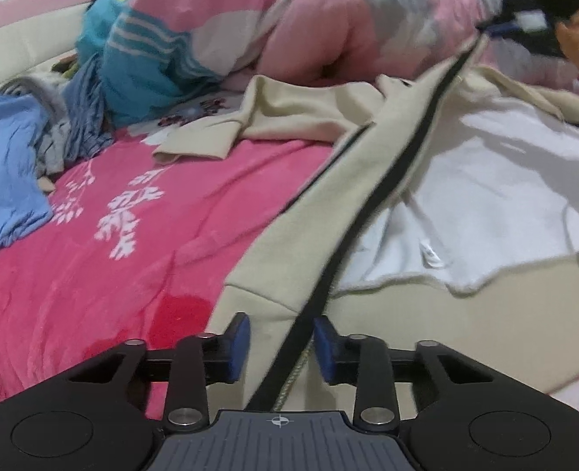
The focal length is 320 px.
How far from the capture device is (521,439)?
0.043 m

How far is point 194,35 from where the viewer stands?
0.414m

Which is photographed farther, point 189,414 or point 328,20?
point 328,20

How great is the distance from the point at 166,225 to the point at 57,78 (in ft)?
2.341

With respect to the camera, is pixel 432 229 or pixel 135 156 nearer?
pixel 432 229

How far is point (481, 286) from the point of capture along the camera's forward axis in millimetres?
188

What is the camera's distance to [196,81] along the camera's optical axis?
0.535 m

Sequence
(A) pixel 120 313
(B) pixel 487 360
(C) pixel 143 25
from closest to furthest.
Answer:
(B) pixel 487 360, (A) pixel 120 313, (C) pixel 143 25

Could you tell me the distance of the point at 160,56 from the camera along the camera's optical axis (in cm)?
43.2

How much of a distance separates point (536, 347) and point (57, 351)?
32.2cm

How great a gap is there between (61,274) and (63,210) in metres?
0.148

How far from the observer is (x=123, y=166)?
413 millimetres

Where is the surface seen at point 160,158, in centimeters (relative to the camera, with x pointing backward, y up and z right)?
(-38.9, 10.0, -16.6)

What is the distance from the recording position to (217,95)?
0.558 metres

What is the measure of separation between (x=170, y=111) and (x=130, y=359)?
0.555 metres

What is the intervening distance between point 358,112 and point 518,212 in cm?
23.7

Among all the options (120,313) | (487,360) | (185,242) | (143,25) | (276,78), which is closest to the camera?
(487,360)

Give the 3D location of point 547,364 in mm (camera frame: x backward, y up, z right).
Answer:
(-134, -73, 152)

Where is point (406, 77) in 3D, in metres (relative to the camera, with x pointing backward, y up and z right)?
(-0.503, 0.281, 0.209)

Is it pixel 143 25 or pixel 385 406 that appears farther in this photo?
pixel 143 25

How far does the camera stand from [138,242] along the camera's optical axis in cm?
25.9

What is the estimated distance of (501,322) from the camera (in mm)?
164

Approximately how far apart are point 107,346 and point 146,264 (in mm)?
74
